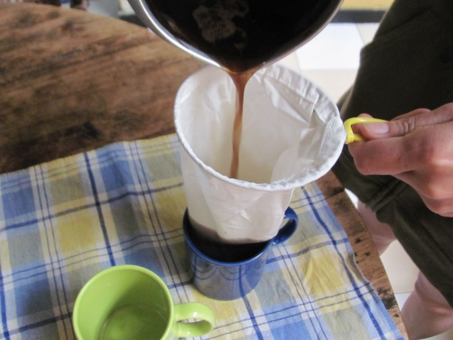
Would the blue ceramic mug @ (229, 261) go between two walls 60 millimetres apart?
no

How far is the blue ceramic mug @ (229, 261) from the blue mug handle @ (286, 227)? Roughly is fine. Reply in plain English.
Close to 72 millimetres.

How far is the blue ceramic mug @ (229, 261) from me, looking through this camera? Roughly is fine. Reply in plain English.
Depth: 567 millimetres.

